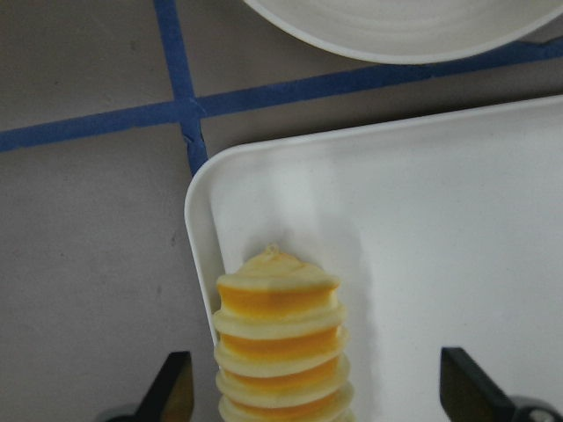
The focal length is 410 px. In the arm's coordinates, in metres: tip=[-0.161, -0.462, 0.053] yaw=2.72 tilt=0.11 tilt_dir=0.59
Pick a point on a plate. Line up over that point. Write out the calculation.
Plate: at (383, 31)
Going straight down, the gripper lands at: (313, 336)
Error right in the picture ~ 0.031 m
Error up in the picture ~ 0.128 m
Picture right, in the arm's axes = (cos(yaw), sin(yaw)) = (cos(2.72), sin(2.72)) = (-0.912, 0.409)
Picture up, in the arm's axes = (-sin(yaw), cos(yaw)) = (-0.409, -0.912)
Move = error right * picture right + error up * picture up = 0.031 * (-0.912, 0.409) + 0.128 * (-0.409, -0.912) = (-0.081, -0.104) m
Goal = tip + move = (-0.161, -0.462) + (-0.081, -0.104) = (-0.242, -0.566) m
Length of the move = sqrt((-0.081)**2 + (-0.104)**2) = 0.132 m
Lined up before moving (within 0.02 m)? 0.132 >= 0.02, so no
